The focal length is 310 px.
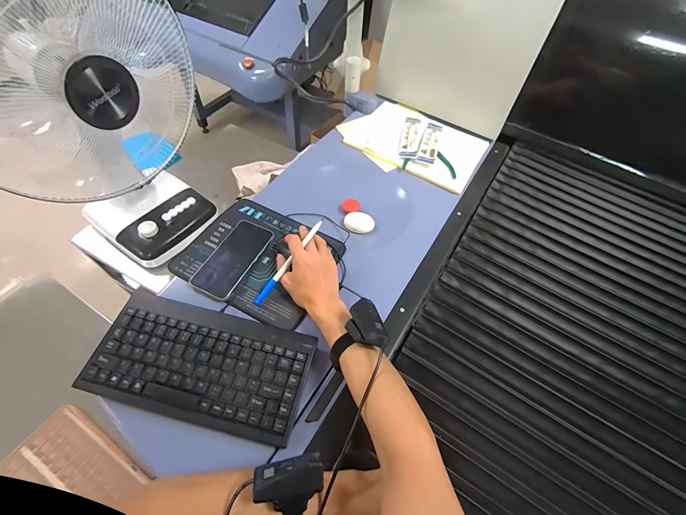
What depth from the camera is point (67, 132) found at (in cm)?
61.5

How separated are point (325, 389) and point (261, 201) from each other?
39.1 centimetres

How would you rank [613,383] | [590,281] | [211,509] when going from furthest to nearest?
[590,281], [613,383], [211,509]

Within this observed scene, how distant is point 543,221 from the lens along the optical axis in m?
0.691

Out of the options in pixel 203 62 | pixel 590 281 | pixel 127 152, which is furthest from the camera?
pixel 203 62

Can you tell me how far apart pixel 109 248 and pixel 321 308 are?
2.849 ft

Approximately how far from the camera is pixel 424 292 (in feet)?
1.846

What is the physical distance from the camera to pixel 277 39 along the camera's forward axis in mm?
1311

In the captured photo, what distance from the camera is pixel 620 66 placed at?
1.201m

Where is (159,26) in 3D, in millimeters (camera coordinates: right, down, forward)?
(-380, -480, 650)

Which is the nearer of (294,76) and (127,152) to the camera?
(127,152)

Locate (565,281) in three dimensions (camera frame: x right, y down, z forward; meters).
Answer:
(0.430, 0.047, 0.606)

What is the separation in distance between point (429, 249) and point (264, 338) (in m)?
0.350

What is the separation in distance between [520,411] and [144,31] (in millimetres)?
975

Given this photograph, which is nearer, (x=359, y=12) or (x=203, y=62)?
(x=359, y=12)

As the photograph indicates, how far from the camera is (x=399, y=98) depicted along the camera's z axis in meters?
0.891

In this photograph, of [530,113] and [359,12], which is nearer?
[359,12]

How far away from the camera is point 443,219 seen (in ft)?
2.164

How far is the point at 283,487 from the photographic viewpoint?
12.38 inches

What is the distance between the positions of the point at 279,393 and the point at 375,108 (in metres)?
0.757

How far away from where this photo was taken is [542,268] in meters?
0.617

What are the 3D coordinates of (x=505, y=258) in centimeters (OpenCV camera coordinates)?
(32.8, 0.1, 63.0)

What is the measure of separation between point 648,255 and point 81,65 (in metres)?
1.152
